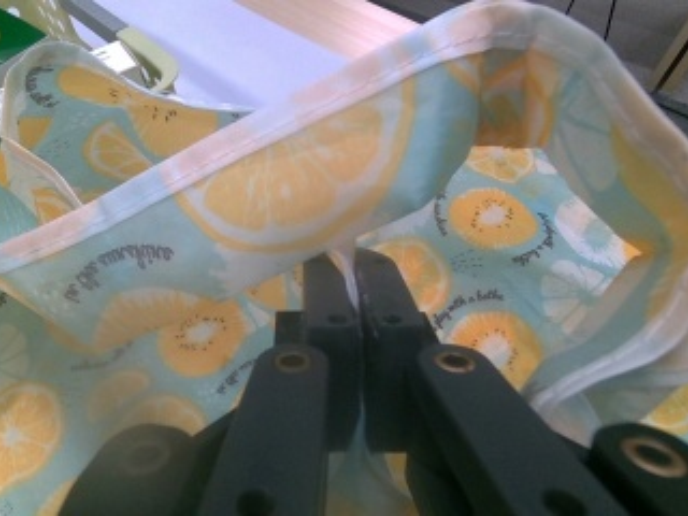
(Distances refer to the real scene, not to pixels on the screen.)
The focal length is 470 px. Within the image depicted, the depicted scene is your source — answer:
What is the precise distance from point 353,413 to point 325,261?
0.04 m

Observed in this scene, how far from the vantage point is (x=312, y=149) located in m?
0.10

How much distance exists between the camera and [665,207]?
0.10 meters

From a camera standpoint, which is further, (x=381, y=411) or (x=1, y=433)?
(x=1, y=433)

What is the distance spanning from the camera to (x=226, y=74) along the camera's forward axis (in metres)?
0.37

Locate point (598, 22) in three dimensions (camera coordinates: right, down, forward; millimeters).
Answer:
(769, -715, 1481)

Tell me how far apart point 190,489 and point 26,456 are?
0.714 feet

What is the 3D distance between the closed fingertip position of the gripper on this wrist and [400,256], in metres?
0.16

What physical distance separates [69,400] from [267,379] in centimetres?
20.9

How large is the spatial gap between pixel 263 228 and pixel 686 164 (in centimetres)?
8.1

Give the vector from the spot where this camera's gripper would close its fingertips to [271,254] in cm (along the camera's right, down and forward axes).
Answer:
(-1.6, -0.7, -0.3)

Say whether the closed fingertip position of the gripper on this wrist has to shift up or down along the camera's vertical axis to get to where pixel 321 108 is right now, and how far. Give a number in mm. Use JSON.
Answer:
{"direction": "up", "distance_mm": 36}

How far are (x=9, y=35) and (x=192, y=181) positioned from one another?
27.1 centimetres

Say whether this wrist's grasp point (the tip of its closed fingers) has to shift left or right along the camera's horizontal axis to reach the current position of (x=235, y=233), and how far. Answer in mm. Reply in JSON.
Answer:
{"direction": "left", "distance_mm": 23}

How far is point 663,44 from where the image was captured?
144.7 centimetres

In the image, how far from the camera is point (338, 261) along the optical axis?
10.8 centimetres

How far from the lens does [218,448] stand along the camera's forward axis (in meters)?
0.06

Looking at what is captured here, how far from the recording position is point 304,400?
62 millimetres

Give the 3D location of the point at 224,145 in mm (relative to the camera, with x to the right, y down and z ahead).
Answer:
(-24, -23, 94)

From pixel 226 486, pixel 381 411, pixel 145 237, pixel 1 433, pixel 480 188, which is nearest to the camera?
pixel 226 486

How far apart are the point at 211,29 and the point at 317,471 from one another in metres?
0.43

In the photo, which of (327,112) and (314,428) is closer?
(314,428)

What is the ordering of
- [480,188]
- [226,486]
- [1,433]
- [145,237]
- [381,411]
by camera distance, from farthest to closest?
[480,188], [1,433], [145,237], [381,411], [226,486]

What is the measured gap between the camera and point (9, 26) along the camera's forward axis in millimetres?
271

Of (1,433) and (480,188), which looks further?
(480,188)

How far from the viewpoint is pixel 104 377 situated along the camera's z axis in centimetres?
23.1

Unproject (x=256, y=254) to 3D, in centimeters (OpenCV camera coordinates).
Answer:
(-2.1, -0.1, 10.9)
